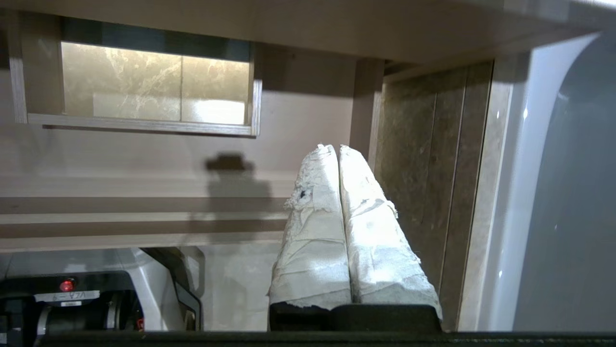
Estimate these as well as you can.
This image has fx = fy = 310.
1. The spot at (193,296) — depth? Roughly is fine.
Approximately 32 inches.
2. Depth to the spot at (476,144), please. Roughly is fine.
Approximately 20 inches.
3. the depth at the spot at (440,148)? Roughly is fine.
Approximately 24 inches.
4. What's the 3D distance the spot at (387,152) to the spot at (180,273)? Roughly is fine.
Approximately 25 inches.
5. So how far away from us is the spot at (544,224) in this picture? Roughly is fine.
Approximately 21 inches.
6. Is the spot at (480,134) more remote from the camera than the spot at (387,152)?
No.
